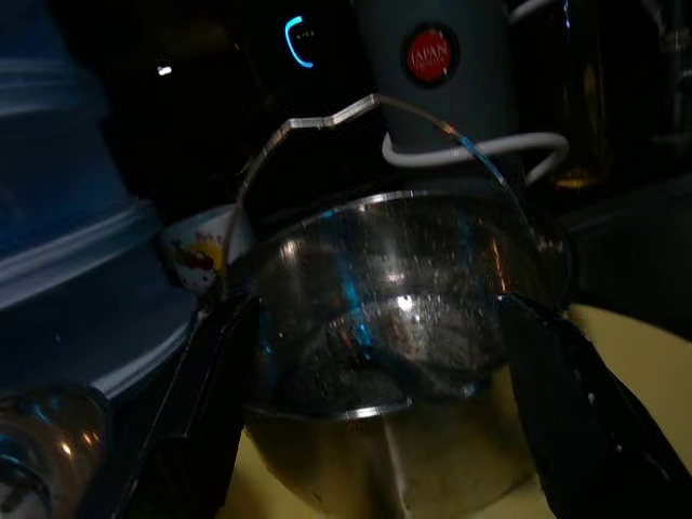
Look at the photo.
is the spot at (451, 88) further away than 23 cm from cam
Yes.

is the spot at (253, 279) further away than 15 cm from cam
Yes.

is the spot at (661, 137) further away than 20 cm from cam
Yes.

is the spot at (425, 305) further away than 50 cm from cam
No.

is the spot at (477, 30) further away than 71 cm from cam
No.

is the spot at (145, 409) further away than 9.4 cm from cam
No.

